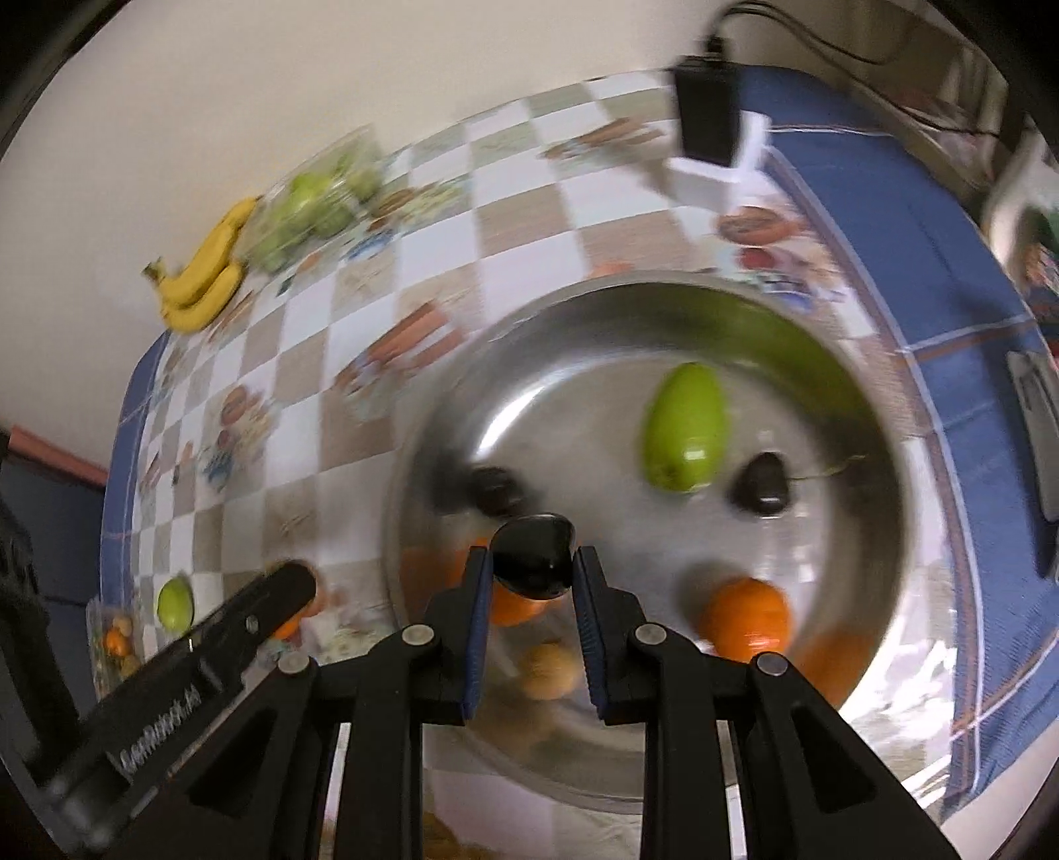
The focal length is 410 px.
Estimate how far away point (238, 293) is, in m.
0.395
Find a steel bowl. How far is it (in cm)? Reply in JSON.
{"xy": [596, 311], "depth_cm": 18.7}
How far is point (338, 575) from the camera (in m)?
0.222
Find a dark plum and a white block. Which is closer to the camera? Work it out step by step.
Dark plum: at (535, 554), depth ≈ 11.9 cm
White block: at (703, 185), depth ≈ 19.5 cm
Depths: 11.9 < 19.5
Answer: dark plum
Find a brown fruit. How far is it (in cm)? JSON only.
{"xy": [548, 670], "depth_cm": 15.2}
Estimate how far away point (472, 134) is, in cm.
31.5
